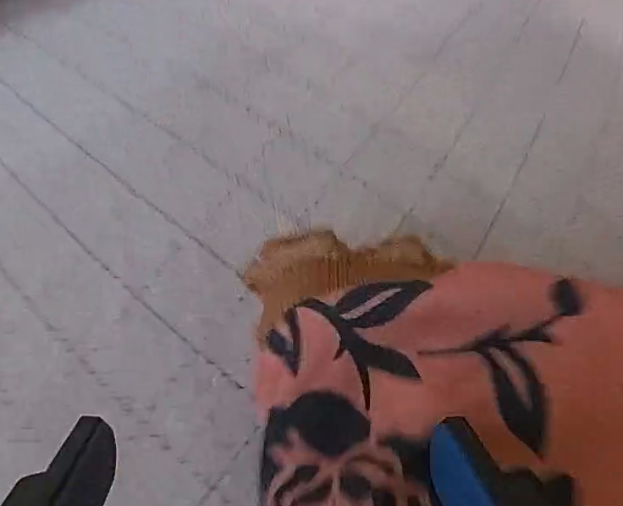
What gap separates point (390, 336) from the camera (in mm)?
149

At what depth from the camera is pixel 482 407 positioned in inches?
5.78

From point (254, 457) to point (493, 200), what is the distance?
161 mm

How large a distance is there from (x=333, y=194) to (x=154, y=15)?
0.633 feet

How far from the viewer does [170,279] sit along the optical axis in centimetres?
21.5

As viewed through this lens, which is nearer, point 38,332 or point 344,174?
point 38,332

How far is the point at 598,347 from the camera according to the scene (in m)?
0.152

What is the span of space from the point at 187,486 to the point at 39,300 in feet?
0.346

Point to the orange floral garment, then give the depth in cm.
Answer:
[594,409], 14.6 cm

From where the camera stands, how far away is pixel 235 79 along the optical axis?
0.281m

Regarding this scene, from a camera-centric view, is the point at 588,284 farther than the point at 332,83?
No

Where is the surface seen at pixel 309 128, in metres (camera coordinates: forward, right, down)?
(0.262, -0.001, -0.064)

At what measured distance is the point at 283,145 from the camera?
0.839ft

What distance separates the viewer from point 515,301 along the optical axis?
0.151m

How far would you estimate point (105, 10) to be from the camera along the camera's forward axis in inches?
12.76

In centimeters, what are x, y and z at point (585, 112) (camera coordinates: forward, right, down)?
(28.0, 16.8, -8.7)

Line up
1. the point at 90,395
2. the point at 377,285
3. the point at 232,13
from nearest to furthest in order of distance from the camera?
the point at 377,285 → the point at 90,395 → the point at 232,13

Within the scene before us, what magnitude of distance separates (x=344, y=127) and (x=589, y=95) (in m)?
0.167
